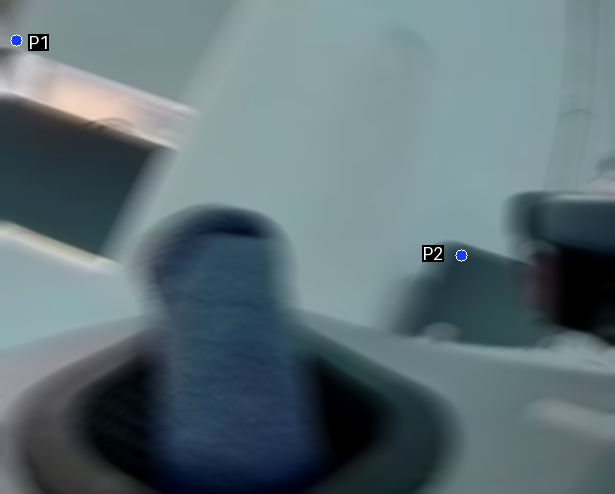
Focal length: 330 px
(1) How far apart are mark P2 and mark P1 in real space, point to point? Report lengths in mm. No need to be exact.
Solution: 1257
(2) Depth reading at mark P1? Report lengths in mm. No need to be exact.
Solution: 515
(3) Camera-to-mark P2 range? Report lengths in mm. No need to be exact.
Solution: 791
